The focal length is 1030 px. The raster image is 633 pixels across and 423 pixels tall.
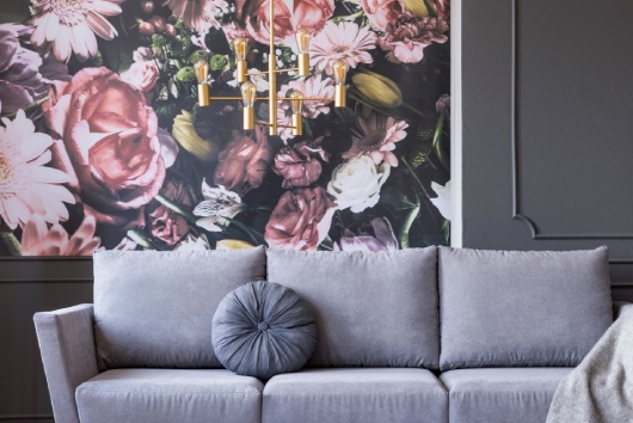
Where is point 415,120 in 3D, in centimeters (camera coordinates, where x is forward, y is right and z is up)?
(464, 45, 41)

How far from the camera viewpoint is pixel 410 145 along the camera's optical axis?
4.64m

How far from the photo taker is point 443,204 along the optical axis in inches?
182

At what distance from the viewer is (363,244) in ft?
15.2

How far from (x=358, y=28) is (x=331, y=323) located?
57.0 inches

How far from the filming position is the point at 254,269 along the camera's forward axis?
407 centimetres

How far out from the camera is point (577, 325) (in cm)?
387

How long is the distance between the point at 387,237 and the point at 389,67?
77cm

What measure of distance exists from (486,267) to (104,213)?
1.76 metres

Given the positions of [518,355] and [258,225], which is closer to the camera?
[518,355]

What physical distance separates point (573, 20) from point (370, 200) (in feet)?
3.85

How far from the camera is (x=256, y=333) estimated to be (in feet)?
12.4

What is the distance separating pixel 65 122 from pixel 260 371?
5.43 feet

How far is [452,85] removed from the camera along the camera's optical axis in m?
4.61

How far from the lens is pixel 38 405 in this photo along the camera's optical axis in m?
4.60

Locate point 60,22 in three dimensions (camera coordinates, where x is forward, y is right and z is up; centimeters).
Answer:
(468, -115, 85)

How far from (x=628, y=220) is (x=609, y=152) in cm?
30

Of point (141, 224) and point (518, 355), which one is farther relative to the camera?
point (141, 224)

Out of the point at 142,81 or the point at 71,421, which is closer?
the point at 71,421

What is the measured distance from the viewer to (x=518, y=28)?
14.4 ft

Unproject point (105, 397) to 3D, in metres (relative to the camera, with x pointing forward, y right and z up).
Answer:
(3.46, -0.71, -0.62)
